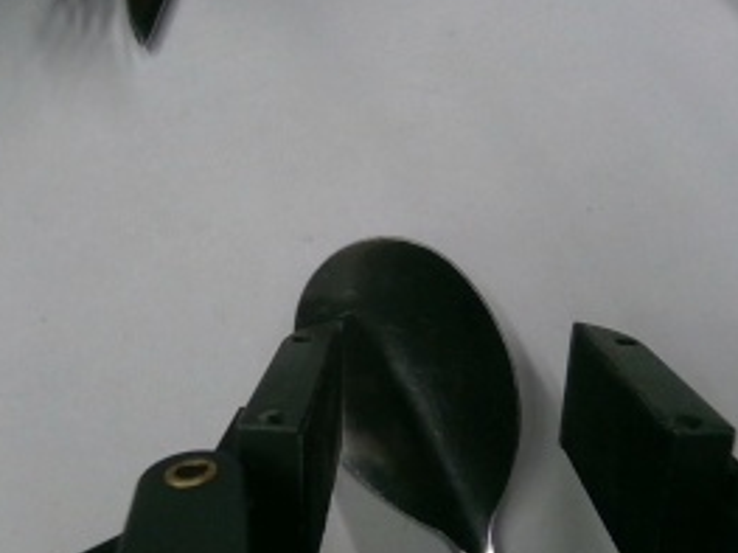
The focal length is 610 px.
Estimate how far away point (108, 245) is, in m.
0.140
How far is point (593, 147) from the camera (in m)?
0.138
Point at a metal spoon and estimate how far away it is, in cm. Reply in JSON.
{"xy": [430, 394], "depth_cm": 9.5}
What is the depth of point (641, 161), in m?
0.135
